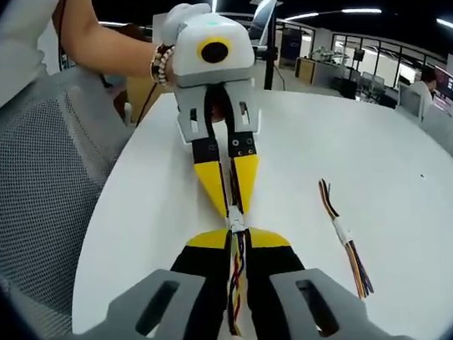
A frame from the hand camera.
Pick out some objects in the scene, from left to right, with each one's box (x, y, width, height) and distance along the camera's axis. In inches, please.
- computer monitor: [353, 49, 12, 13], 124.0 in
- gray mesh chair: [358, 72, 15, 21], 151.6 in
- gray mesh chair: [370, 75, 15, 27], 138.6 in

